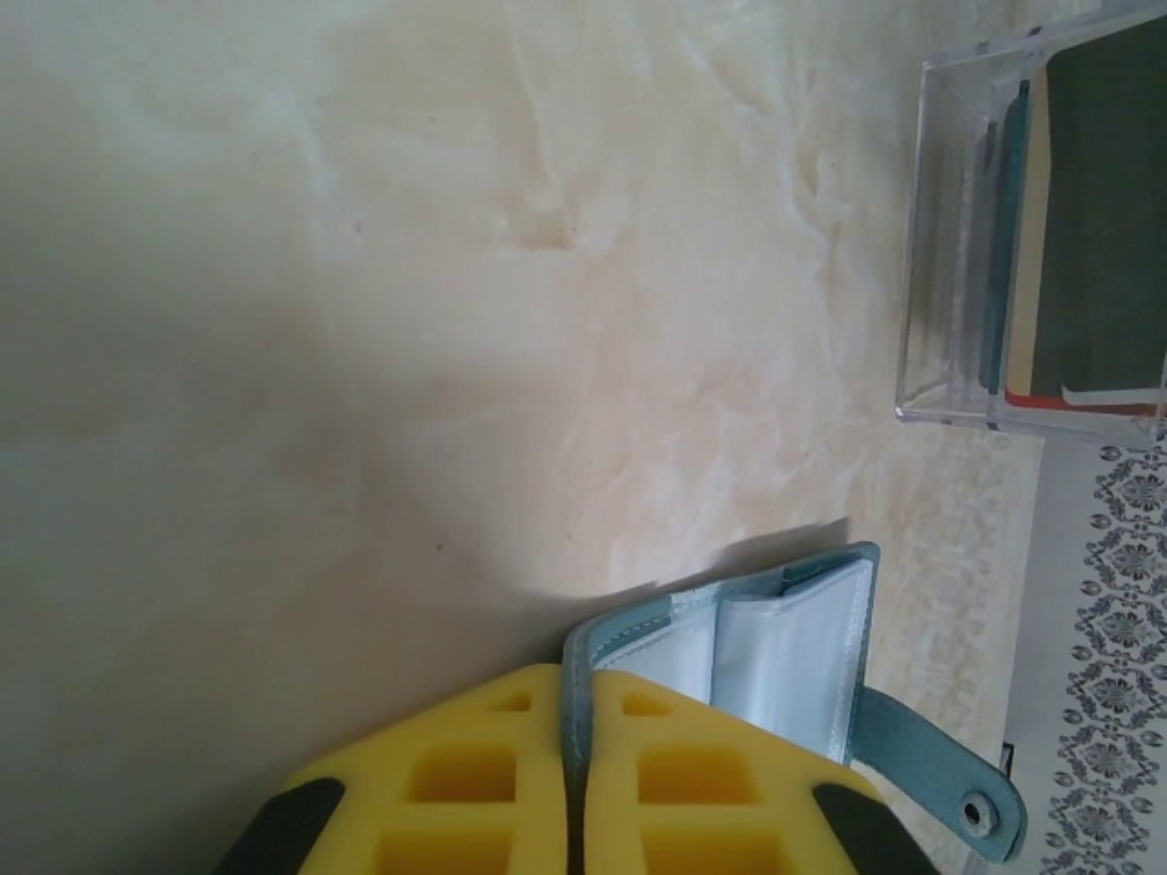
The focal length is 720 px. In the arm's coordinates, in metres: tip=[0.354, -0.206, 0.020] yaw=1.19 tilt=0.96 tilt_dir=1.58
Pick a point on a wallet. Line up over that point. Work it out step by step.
Wallet: pixel (768, 646)
Going straight down, the gripper lands at: (532, 688)
Offset right in the image ≈ 0.058 m
Offset up in the image ≈ -0.011 m, ignoring height (the point only appears above the landing spot because of the viewpoint)
Image right, in the arm's axes = (cos(yaw), sin(yaw)) = (cos(1.19), sin(1.19)) = (0.372, 0.928)
Image up, in the arm's axes = (-sin(yaw), cos(yaw)) = (-0.928, 0.372)
Move = offset right × image right + offset up × image up = 0.058 × (0.372, 0.928) + (-0.011) × (-0.928, 0.372) = (0.032, 0.050) m
Goal = tip + move = (0.354, -0.206) + (0.032, 0.050) = (0.386, -0.156) m
Distance to move = √(0.032² + 0.050²) = 0.059 m
Lined up already (within 0.02 m)? 0.059 ≥ 0.02, so no
